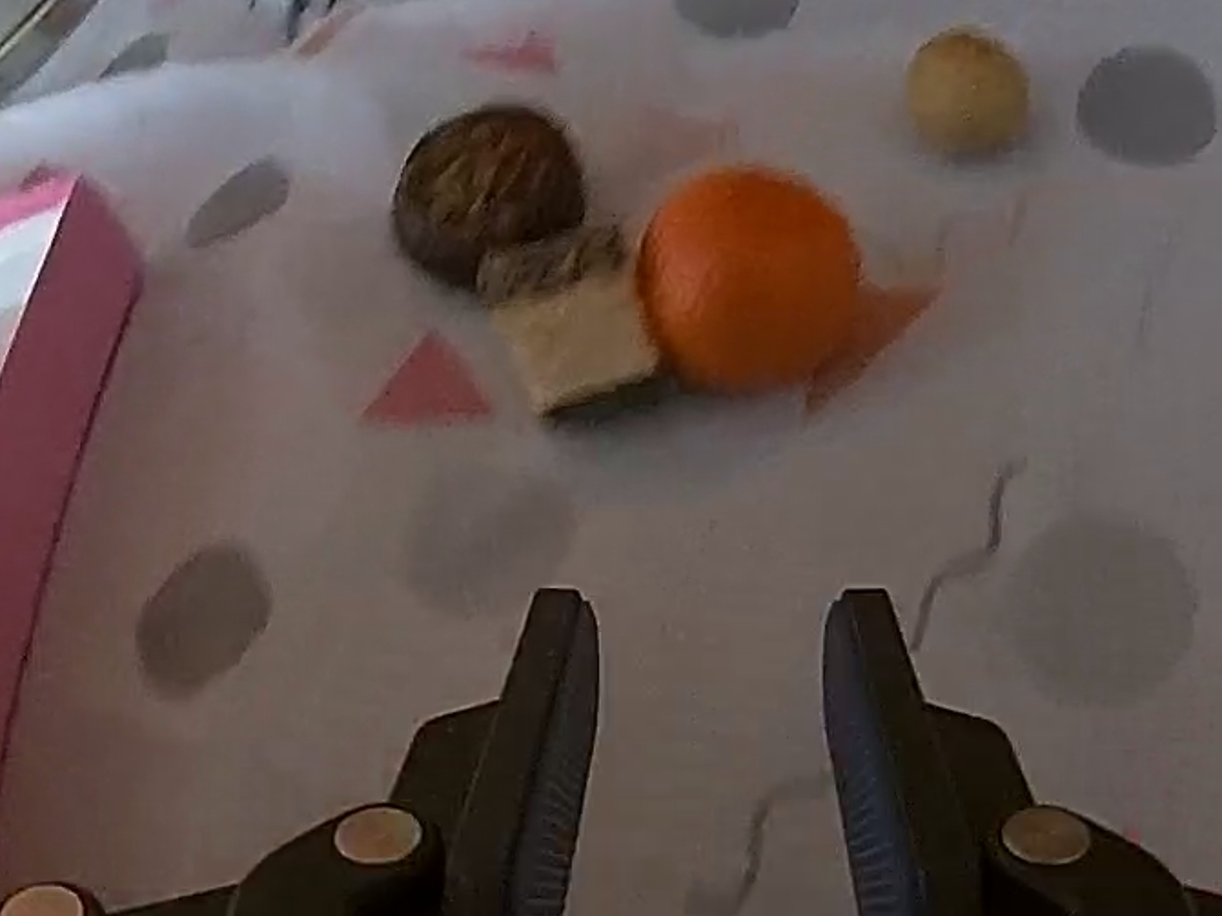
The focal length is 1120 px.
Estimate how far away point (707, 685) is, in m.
0.166
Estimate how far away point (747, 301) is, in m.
0.183
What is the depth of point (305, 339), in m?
0.231
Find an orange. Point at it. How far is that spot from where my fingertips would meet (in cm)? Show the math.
Where the fingertips would meet: at (716, 630), depth: about 12.9 cm
Orange: at (747, 255), depth: about 18.3 cm
Ahead = object depth - fingertip depth = 18.3 - 12.9 = 5.4 cm
Right of the fingertips: about 0.5 cm
Down from the fingertips: about -4.7 cm
Total distance = sqrt(ahead^2 + right^2 + down^2) = sqrt(5.4^2 + 0.5^2 + (-4.7)^2) = 7.2 cm
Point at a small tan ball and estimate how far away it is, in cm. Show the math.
Location: (969, 99)
Edges: (951, 30), (983, 157)
Size in the image = sqrt((983 - 951)^2 + (157 - 30)^2) = 131 px
True size: about 2.7 cm
Distance from the camera = focal length * true size / size in the image = 1120 * 2.7 / 131 = 23.1 cm
